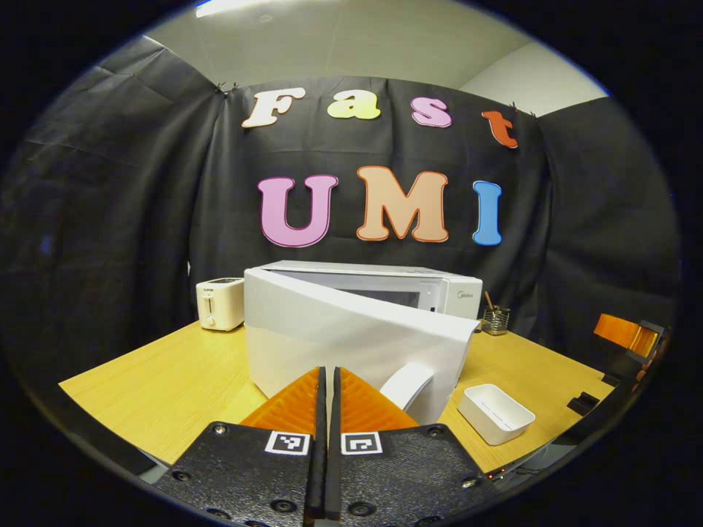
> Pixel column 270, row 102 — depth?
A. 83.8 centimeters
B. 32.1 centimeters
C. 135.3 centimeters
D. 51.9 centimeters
A. 83.8 centimeters
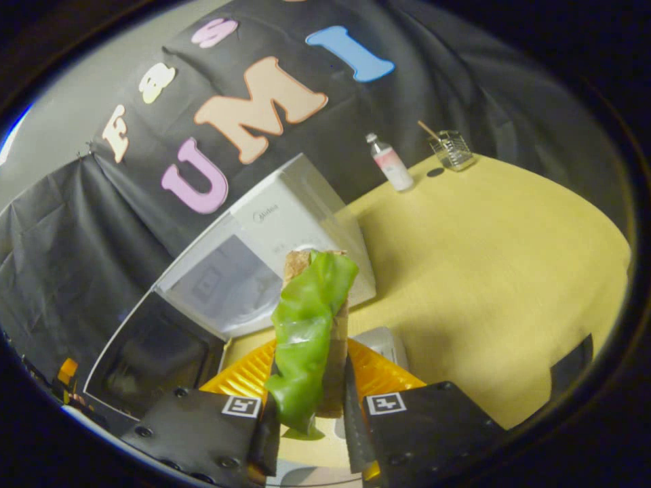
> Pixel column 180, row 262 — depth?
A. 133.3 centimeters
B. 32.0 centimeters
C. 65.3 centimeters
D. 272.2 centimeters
B. 32.0 centimeters
